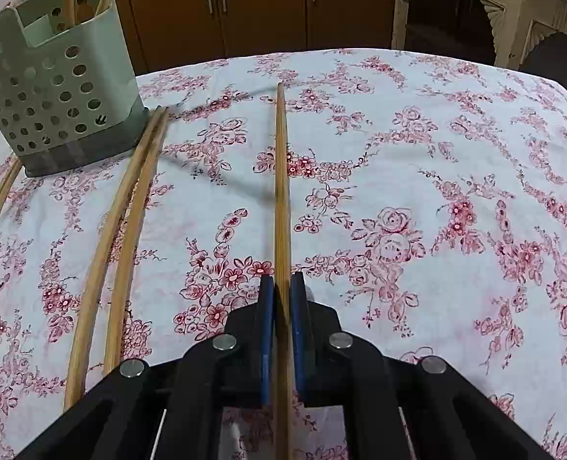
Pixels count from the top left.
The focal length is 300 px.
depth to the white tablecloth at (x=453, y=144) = 194 millimeters
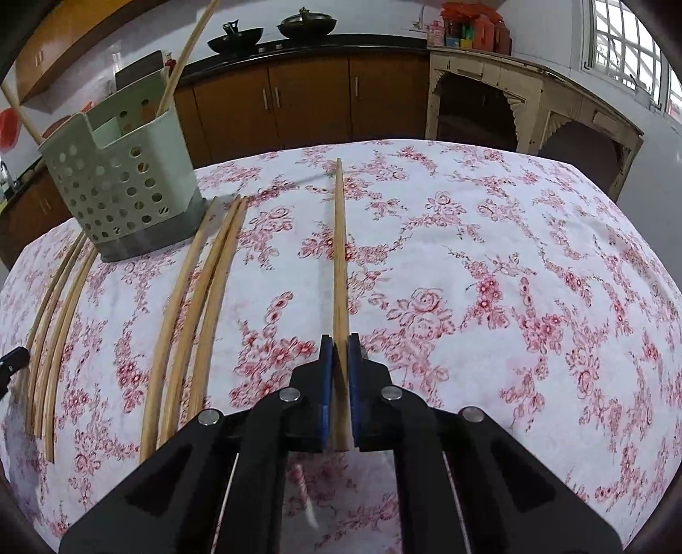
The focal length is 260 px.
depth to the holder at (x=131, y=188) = 147 millimeters
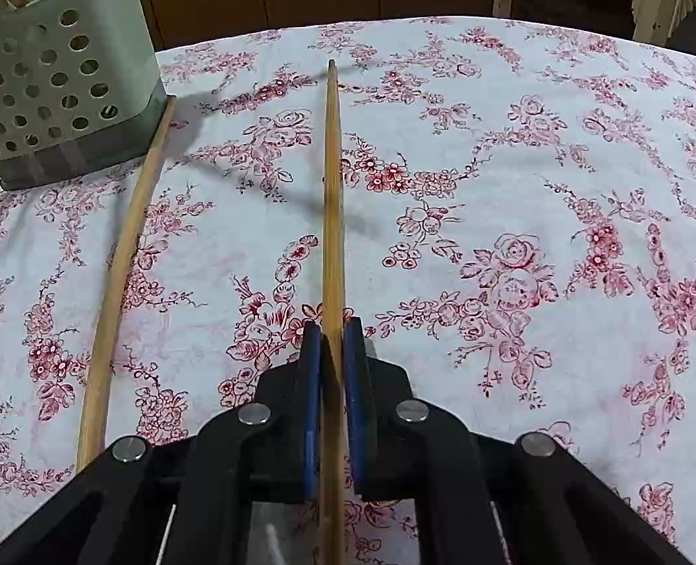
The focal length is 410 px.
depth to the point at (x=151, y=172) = 186 millimeters
